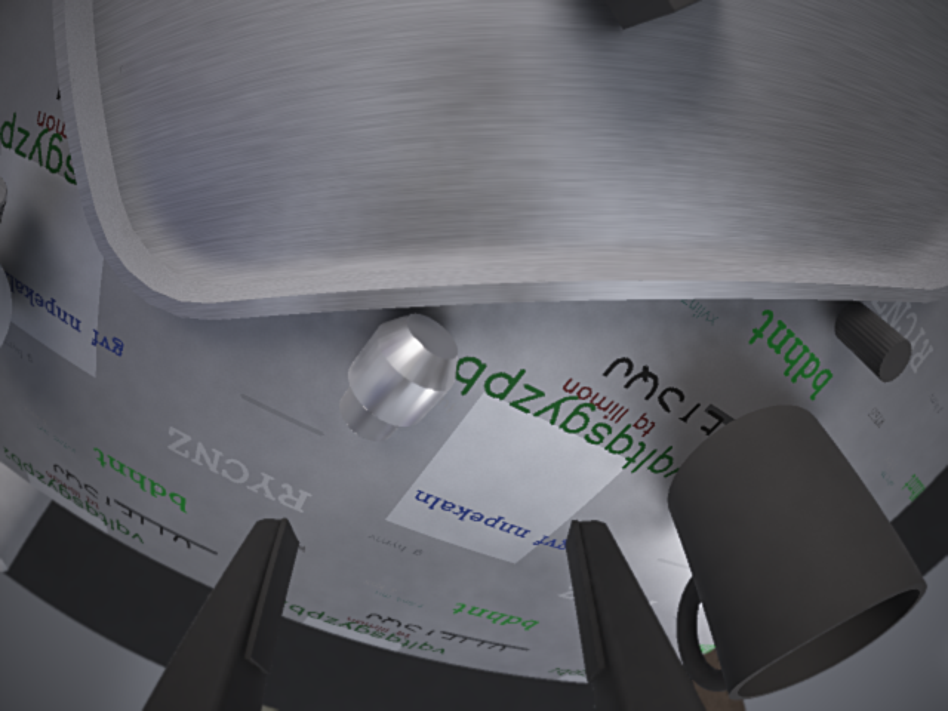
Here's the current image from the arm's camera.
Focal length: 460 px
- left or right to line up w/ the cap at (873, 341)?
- right
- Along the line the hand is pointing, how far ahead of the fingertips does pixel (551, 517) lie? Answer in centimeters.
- 4.4 centimeters
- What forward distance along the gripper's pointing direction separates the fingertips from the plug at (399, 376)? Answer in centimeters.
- 2.4 centimeters
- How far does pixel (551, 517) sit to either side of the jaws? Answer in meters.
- right by 0.042 meters
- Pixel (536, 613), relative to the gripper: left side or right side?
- right
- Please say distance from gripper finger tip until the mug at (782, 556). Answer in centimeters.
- 10.0 centimeters
